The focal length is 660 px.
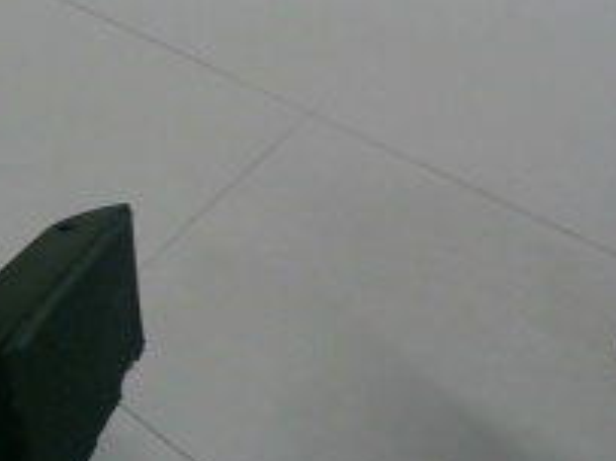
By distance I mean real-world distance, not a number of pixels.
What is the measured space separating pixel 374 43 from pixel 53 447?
0.544ft

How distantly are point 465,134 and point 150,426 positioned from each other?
11.1 cm

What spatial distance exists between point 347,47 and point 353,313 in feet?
0.320

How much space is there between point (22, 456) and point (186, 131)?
12.7cm

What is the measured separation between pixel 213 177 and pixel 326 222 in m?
0.033

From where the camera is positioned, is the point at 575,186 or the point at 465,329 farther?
the point at 575,186

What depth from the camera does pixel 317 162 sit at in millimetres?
175

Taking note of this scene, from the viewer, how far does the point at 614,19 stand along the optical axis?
21.4cm

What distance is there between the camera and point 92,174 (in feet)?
0.571

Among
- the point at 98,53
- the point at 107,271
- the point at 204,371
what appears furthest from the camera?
the point at 98,53

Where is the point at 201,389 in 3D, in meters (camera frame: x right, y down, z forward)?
(-0.021, 0.032, 0.135)

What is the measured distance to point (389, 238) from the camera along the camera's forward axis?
0.521ft

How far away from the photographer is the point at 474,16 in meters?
0.216

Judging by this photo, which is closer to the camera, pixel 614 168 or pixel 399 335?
pixel 399 335

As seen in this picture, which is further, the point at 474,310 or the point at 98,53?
the point at 98,53

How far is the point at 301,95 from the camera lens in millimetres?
192

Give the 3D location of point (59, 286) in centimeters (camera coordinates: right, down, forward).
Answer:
(-2.8, 0.6, 7.5)

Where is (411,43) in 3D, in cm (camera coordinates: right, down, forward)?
(3.3, -5.9, 20.7)

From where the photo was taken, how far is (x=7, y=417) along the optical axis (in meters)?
0.066

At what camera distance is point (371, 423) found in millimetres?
130

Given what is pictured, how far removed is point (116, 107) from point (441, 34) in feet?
0.340

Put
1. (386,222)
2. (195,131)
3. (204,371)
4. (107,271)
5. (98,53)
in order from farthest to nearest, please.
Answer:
1. (98,53)
2. (195,131)
3. (386,222)
4. (204,371)
5. (107,271)

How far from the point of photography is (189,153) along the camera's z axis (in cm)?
17.8
